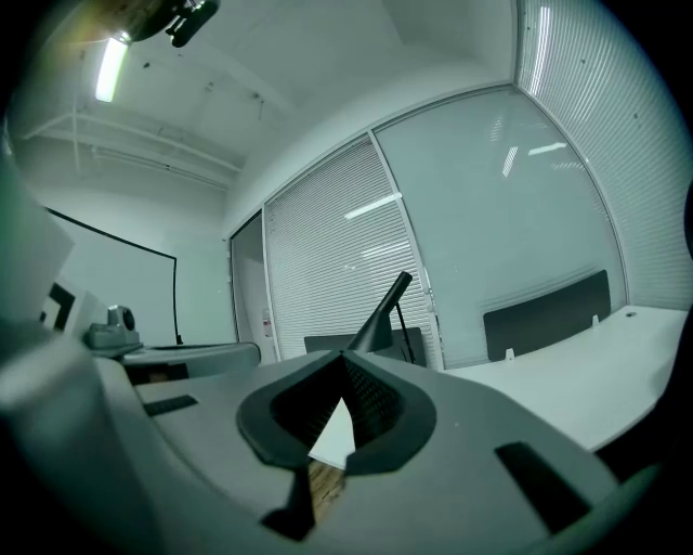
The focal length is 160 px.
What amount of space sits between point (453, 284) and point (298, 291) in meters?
1.033

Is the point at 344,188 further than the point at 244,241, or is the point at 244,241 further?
the point at 244,241

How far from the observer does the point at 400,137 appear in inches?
34.13

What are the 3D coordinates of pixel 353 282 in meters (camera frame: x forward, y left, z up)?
(1.006, -0.043, -0.048)

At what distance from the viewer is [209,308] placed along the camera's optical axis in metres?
1.654

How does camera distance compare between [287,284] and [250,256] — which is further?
[250,256]

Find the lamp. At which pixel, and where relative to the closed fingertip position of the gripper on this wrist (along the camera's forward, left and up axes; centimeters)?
(382, 315), offset (37.6, -11.7, -7.3)

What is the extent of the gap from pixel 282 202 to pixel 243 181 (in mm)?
1144

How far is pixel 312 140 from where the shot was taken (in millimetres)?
1252

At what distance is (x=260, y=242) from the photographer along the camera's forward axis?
1675mm

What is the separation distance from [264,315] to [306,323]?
75.3 cm

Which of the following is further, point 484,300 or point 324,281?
point 324,281

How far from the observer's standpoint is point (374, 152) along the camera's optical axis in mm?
966

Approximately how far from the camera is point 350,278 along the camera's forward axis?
1.019m

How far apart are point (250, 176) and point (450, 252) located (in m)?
2.375

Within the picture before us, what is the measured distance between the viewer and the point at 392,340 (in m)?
0.462

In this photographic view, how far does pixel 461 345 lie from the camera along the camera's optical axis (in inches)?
26.76

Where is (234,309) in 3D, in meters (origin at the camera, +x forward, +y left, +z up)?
(1.826, 1.428, -0.444)
